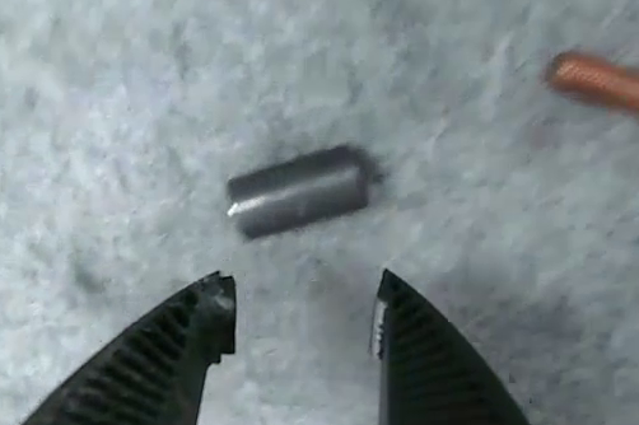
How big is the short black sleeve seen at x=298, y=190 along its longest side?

44 millimetres

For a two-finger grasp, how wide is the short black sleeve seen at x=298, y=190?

19 millimetres

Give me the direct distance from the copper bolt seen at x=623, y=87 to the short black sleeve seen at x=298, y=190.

82 millimetres

